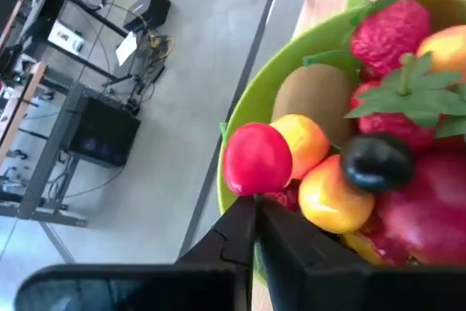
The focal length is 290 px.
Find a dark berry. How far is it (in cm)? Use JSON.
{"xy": [377, 162], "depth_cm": 9.6}
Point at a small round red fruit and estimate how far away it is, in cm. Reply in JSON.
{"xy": [259, 160], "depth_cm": 9.6}
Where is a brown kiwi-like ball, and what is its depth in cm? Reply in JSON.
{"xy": [315, 91], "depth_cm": 15.0}
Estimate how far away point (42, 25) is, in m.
2.548
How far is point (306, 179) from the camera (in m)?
0.123
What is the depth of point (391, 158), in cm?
9.5
